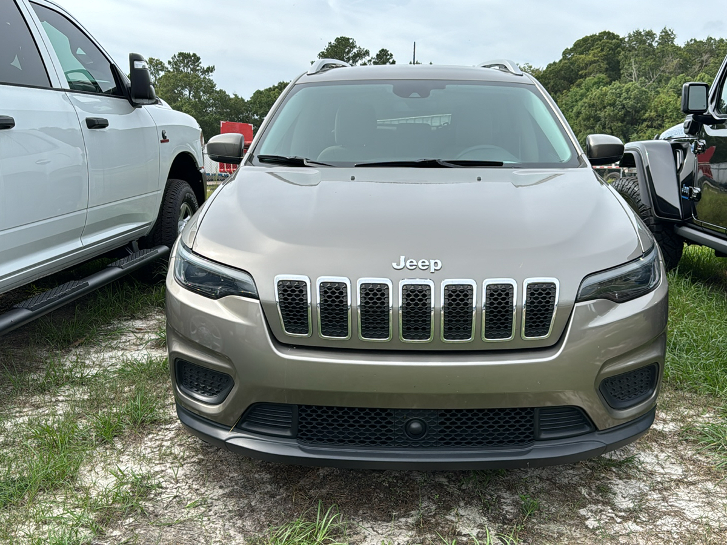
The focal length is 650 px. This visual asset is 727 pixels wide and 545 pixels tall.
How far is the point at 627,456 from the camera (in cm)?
261

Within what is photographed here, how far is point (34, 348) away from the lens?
3836 millimetres

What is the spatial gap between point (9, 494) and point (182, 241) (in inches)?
41.0

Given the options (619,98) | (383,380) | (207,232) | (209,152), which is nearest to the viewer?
(383,380)

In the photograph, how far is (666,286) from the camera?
223 cm

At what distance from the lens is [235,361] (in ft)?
6.69

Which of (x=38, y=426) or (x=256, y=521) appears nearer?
(x=256, y=521)

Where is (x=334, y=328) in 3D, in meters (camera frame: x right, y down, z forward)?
(-0.09, 0.17, 1.98)

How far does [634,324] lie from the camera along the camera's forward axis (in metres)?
2.02

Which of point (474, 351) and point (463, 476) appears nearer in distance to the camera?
point (474, 351)

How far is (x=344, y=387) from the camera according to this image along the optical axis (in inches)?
76.4

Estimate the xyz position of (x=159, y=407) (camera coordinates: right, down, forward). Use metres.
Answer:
(-0.93, 0.62, 3.06)

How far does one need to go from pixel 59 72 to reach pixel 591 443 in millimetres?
3322

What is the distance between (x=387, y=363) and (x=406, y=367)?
0.06 meters

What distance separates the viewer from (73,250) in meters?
3.63

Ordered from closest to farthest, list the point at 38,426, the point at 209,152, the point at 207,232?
the point at 207,232 < the point at 38,426 < the point at 209,152

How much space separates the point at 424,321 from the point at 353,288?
0.77ft

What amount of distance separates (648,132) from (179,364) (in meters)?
66.4

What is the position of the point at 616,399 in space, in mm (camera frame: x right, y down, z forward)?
(814, 409, 2059)

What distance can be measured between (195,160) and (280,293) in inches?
146

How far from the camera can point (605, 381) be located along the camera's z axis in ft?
6.61

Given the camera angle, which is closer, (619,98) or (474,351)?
(474,351)

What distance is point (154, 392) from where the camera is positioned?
323cm
